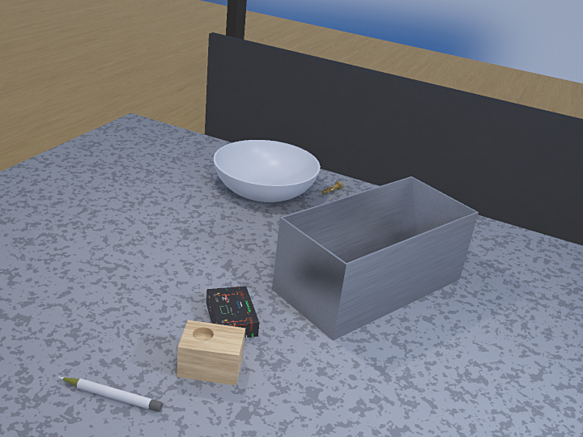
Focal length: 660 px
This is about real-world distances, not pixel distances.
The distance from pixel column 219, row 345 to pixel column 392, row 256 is 25.3 centimeters.
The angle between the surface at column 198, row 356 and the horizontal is 90 degrees.
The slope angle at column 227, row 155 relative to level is 66 degrees.
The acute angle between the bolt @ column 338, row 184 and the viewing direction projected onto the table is 38 degrees.
